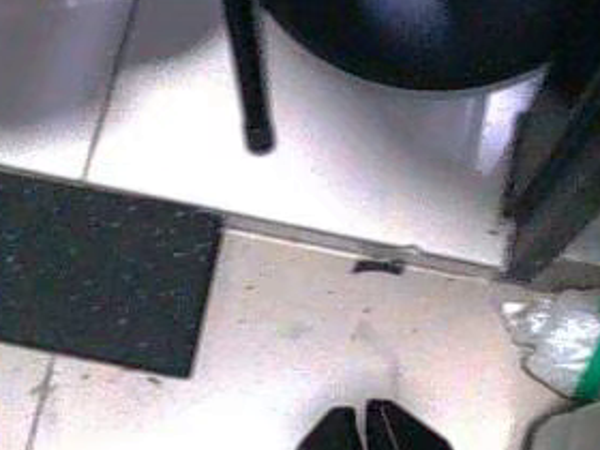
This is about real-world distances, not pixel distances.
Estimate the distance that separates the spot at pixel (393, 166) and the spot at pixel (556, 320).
16.8 centimetres
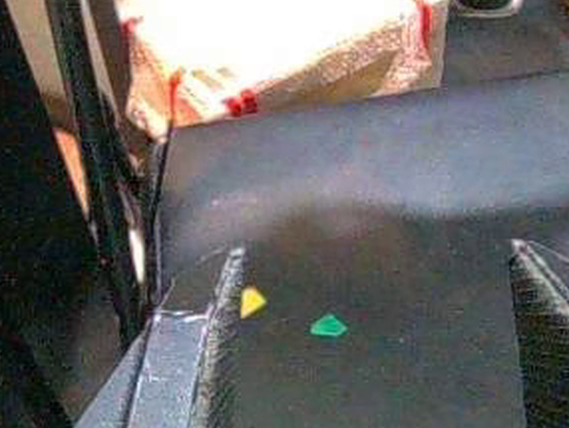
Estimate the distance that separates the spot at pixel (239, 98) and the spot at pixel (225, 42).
8.4 centimetres
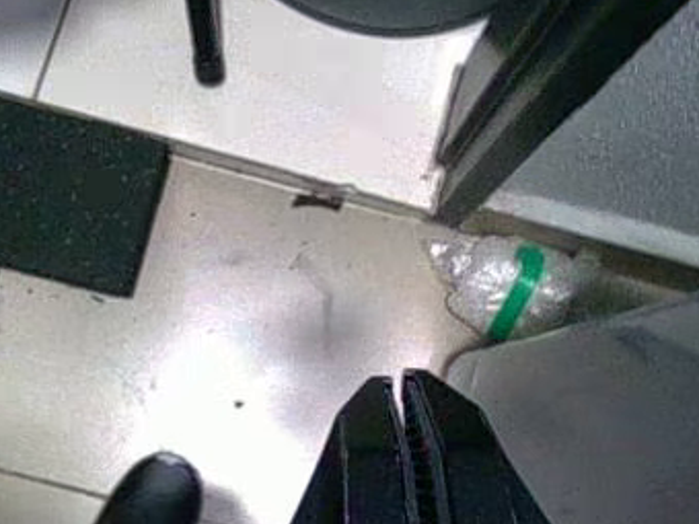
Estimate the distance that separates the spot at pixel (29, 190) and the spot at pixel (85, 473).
22.6 centimetres
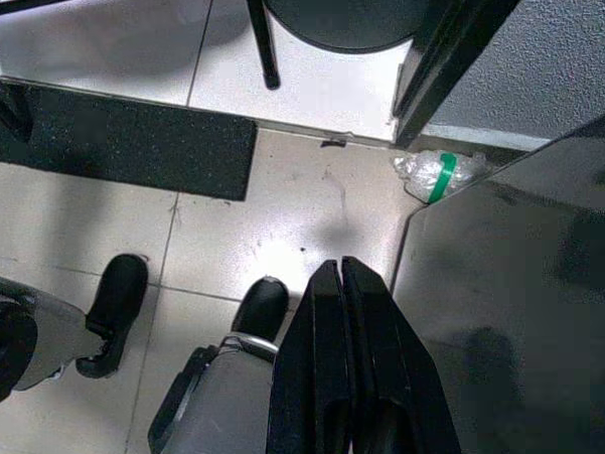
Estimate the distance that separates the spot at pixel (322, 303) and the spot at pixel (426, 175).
54.9 centimetres
